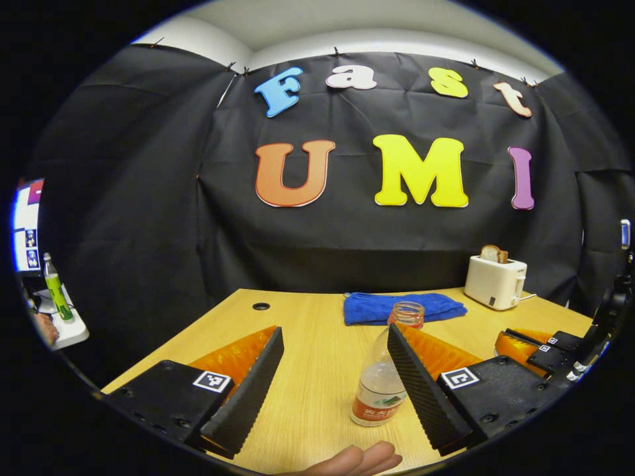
The bottle at [378, 390] appears at a camera distance of 13 cm.
Comparing how far pixel [357, 133] and pixel [430, 312] are from the camera, the farther is pixel [357, 133].
Depth comparison of pixel [218, 373] and pixel [253, 341]: the farther is pixel [253, 341].
Relative to the camera, pixel [419, 118] sits at a depth of 54 cm.
Going straight from pixel [357, 133] to the bottle at [378, 390] covers 69 cm.
By my estimate, pixel [445, 101] is 52 cm from the camera.
Measured from the camera, pixel [318, 264] is 62 cm away.
